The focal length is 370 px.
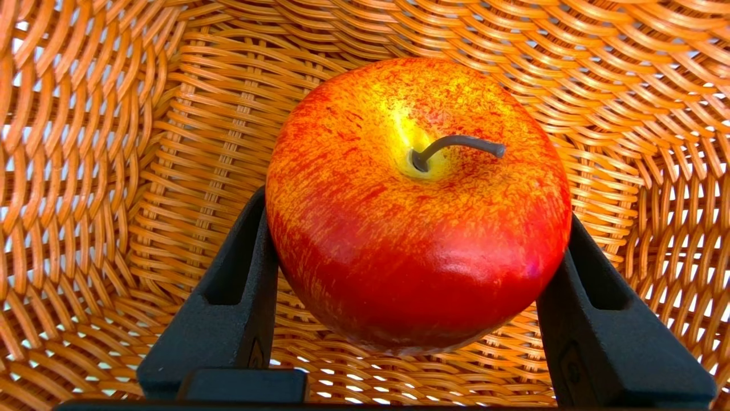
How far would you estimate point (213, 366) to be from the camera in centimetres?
6.4

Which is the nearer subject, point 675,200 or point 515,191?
point 515,191

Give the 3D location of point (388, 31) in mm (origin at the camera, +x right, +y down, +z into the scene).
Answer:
(8, -71, 148)

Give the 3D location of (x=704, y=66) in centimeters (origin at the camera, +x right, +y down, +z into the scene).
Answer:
(11.8, -5.0, 12.9)

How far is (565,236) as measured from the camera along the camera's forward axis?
82 millimetres

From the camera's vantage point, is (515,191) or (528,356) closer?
(515,191)

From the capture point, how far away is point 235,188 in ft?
0.54

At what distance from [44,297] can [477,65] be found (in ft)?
0.61

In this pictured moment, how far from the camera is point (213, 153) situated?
164 mm

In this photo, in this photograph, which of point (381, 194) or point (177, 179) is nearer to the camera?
point (381, 194)

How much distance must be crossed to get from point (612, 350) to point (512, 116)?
55mm

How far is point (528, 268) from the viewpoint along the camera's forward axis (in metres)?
0.07

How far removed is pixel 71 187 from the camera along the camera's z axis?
131 mm

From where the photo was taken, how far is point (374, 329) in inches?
3.03

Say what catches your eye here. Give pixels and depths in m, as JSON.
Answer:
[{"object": "apple", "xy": [418, 205], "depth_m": 0.074}]

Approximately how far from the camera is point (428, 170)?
0.09 metres

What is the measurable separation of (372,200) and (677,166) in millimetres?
163

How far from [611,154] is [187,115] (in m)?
0.20
